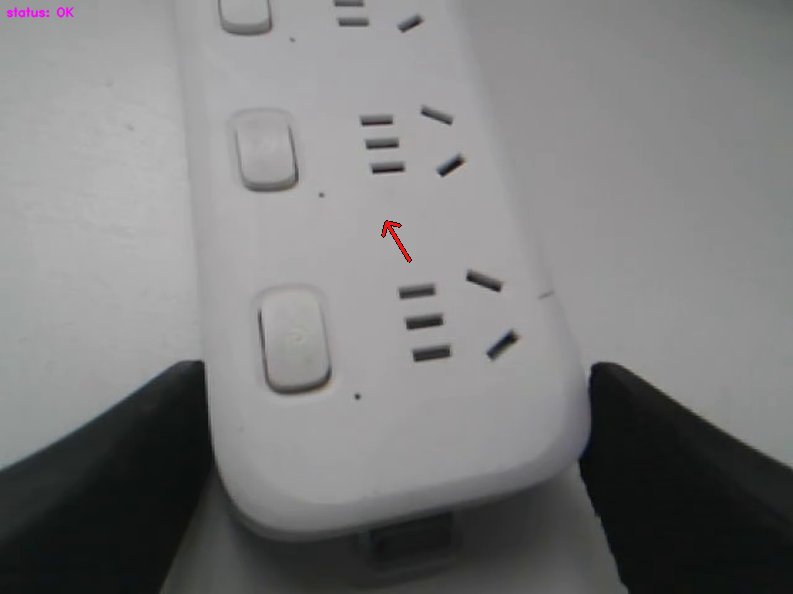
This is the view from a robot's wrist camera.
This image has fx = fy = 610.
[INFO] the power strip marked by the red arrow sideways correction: left: 3 mm
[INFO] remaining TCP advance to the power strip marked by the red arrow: 19 mm
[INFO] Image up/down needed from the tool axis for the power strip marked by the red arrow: up
